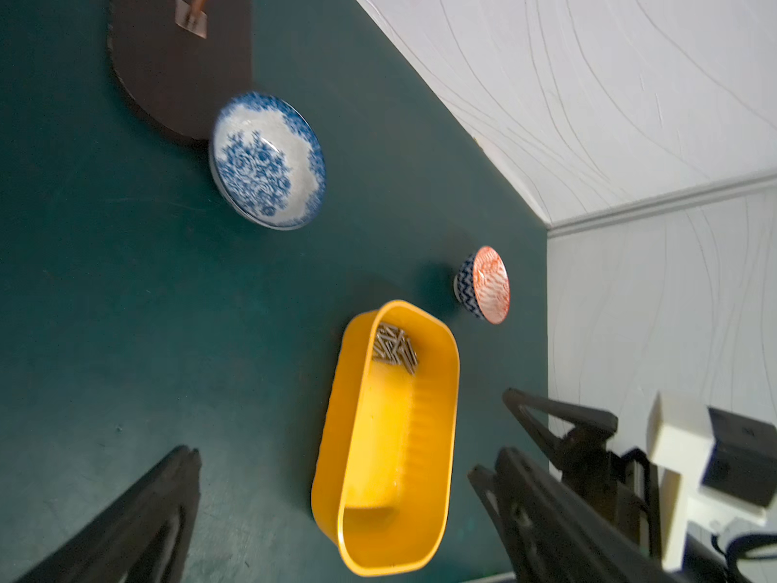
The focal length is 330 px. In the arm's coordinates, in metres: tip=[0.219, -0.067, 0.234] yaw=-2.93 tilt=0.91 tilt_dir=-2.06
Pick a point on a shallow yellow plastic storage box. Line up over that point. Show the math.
Shallow yellow plastic storage box: at (380, 488)
Going straight down, the gripper lands at: (174, 390)
Gap right in the picture: about 0.232 m
Gap up in the picture: about -0.125 m
Picture right, in the arm's axes = (cos(yaw), sin(yaw)) = (cos(-2.93), sin(-2.93)) = (-0.978, -0.210)
Picture up, in the arm's axes = (-sin(yaw), cos(yaw)) = (0.210, -0.978)
Move = gap right * picture right + gap up * picture up = 0.232 * (-0.978, -0.210) + (-0.125) * (0.210, -0.978) = (-0.253, 0.074) m
New position = tip + move = (0.219, -0.067) + (-0.253, 0.074) = (-0.034, 0.007) m
Distance to move = sqrt((-0.253)^2 + 0.074^2) = 0.264 m
Already lined up (within 0.02 m)? 0.264 >= 0.02, so no
